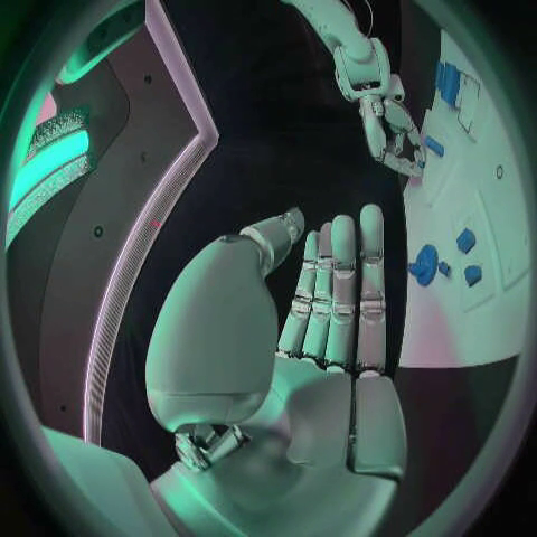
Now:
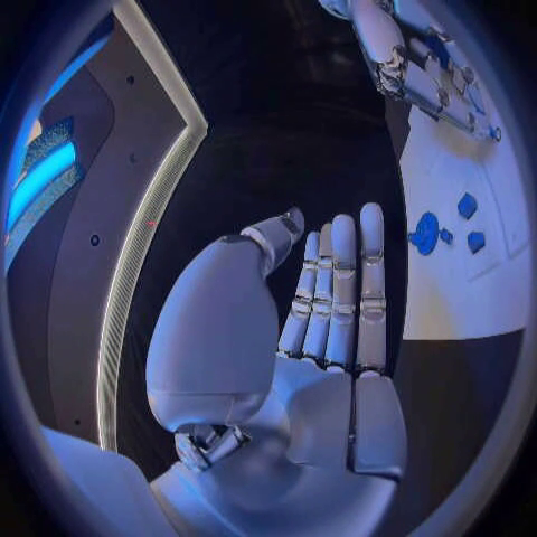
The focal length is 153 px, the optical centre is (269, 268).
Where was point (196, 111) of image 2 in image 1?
[208, 120]
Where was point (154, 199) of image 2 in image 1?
[161, 200]
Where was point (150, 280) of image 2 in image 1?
[149, 279]
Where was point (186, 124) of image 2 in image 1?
[198, 132]
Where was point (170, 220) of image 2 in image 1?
[175, 224]
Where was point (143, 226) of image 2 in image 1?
[148, 225]
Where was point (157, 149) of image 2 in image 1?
[168, 151]
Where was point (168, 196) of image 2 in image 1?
[174, 199]
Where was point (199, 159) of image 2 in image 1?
[208, 167]
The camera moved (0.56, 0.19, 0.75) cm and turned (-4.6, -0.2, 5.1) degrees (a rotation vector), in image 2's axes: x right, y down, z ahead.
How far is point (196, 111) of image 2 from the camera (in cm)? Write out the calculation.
Match in image 1: (208, 120)
Lens distortion: too large to triangulate
Estimated depth ≈ 141.2 cm
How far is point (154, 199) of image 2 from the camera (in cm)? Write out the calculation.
Match in image 1: (161, 200)
Lens distortion: too large to triangulate
Estimated depth ≈ 121.8 cm
